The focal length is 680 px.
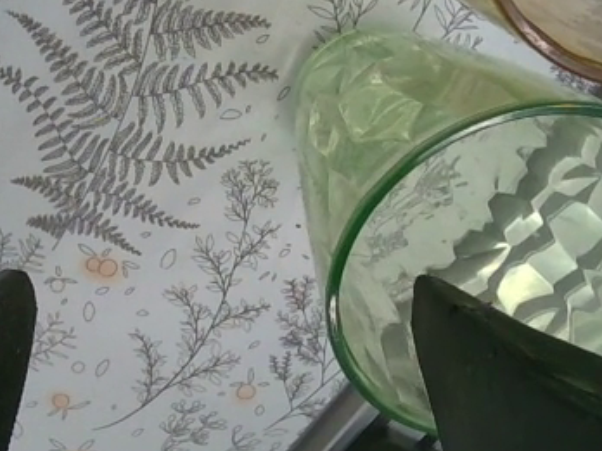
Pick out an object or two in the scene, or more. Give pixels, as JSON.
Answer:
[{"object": "green glass", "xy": [499, 253]}]

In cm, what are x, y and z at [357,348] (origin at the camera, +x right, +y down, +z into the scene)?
(1.2, 2.7, 15.3)

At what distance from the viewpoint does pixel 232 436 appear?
34.3 cm

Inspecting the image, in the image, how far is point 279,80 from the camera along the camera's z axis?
0.262 metres

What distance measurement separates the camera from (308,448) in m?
0.354

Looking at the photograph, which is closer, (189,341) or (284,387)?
(189,341)

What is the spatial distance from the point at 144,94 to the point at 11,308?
0.478ft

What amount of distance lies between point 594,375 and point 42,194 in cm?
22.8

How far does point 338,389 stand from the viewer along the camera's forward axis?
13.35 inches

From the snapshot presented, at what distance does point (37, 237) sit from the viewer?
0.906ft

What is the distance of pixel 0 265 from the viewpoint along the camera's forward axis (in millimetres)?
280

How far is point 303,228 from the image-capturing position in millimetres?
295

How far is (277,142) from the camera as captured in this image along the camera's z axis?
274mm

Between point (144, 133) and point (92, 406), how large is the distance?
0.143 meters

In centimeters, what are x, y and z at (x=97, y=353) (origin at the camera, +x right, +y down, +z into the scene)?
(-9.5, 6.0, 30.8)

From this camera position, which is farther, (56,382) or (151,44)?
(56,382)

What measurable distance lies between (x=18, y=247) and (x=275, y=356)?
0.422 ft

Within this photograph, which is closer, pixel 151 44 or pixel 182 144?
pixel 151 44
